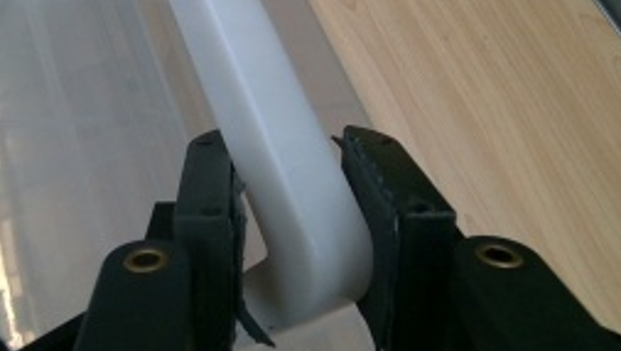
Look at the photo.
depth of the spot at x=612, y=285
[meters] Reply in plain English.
The spot at x=612, y=285 is at a depth of 0.368 m.

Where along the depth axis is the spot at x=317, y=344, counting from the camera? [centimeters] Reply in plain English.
The spot at x=317, y=344 sits 32.6 cm from the camera.

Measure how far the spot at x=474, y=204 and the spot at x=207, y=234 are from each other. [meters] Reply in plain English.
A string stretched from the spot at x=474, y=204 to the spot at x=207, y=234 would measure 0.320 m.

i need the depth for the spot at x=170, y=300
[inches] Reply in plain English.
From the lens, the spot at x=170, y=300 is about 2.5 in away.

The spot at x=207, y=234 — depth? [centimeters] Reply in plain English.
Along the camera's viewing axis, the spot at x=207, y=234 is 7.6 cm out.

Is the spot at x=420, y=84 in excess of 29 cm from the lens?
yes

